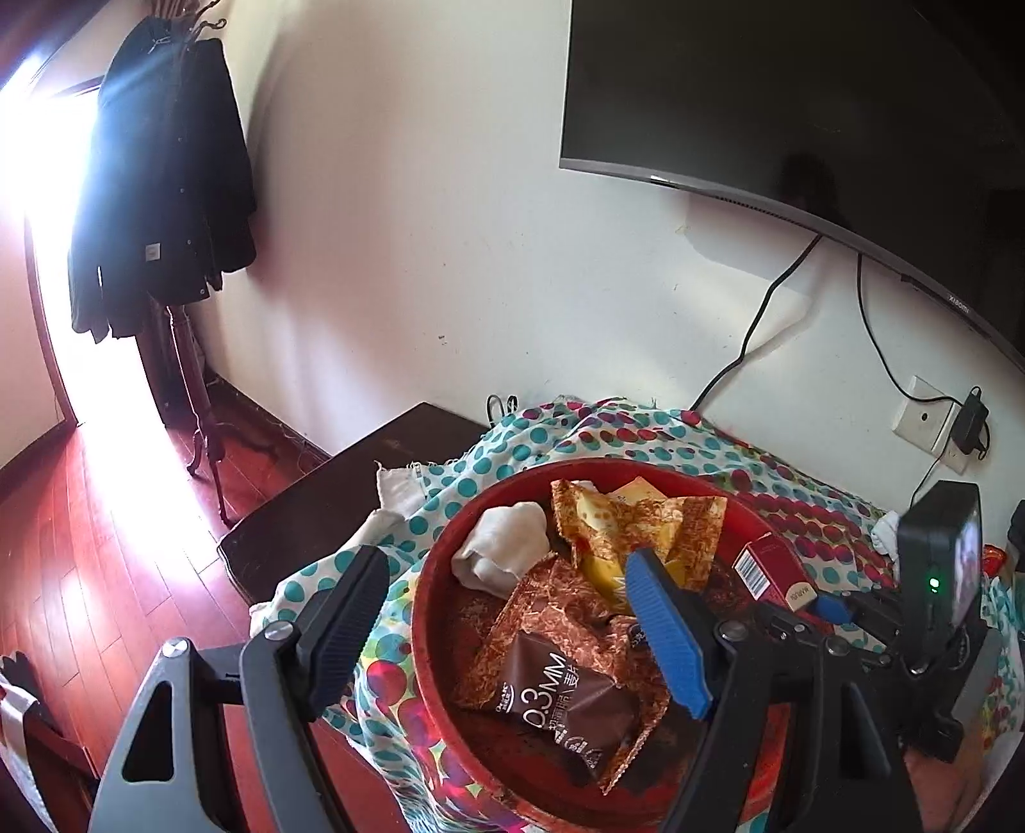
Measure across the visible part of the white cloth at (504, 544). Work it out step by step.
Actual size ~ 8.1 cm
Edge pixels: (466, 586), (540, 506)
Size in pixels = sqrt((540 - 466)**2 + (586 - 506)**2) = 109 px
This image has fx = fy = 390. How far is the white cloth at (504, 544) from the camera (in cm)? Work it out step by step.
Depth = focal length * actual size / size in pixels = 390 * 8.1 / 109 = 29.0 cm
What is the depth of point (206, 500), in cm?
103.9
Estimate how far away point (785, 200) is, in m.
0.250
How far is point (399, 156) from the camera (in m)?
0.546
